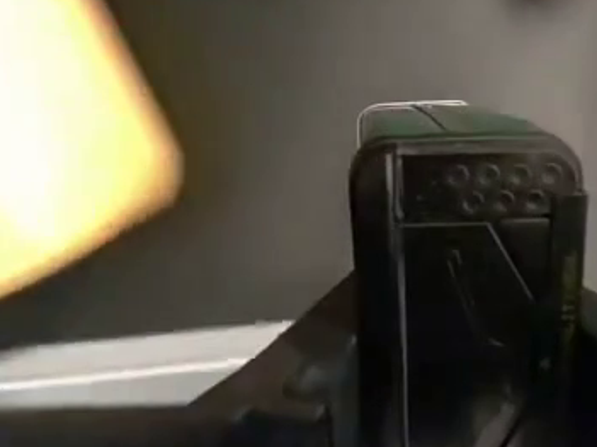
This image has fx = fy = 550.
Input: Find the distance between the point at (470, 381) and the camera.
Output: approximately 72 millimetres
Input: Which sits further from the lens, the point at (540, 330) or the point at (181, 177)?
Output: the point at (181, 177)
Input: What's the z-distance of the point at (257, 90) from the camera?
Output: approximately 271 millimetres
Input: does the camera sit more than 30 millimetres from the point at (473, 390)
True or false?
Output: true
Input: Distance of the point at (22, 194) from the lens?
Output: approximately 256 millimetres
